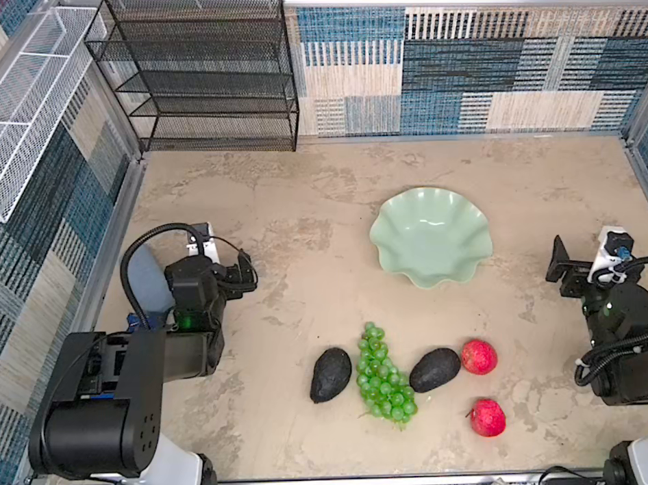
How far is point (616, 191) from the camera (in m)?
1.143
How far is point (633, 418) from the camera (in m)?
0.835
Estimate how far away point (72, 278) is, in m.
1.006
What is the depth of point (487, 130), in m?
1.274
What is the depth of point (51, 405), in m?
0.463
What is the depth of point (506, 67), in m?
1.138
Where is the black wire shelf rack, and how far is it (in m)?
(190, 73), 1.125 m
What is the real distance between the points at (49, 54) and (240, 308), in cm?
55.8
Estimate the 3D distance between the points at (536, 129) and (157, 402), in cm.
105.1
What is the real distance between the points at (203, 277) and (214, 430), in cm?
27.5
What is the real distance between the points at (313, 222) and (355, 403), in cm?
38.1
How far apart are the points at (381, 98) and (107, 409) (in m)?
0.874
